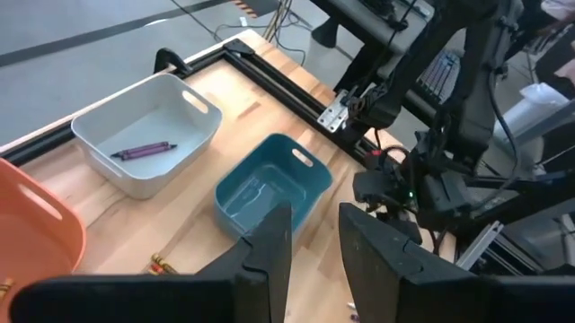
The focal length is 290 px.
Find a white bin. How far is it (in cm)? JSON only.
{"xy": [148, 116], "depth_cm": 53.5}
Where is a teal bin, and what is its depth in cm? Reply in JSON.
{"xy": [272, 178], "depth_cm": 57.0}
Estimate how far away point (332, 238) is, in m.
0.56
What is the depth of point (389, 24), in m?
0.89
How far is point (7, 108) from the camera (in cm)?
127.4
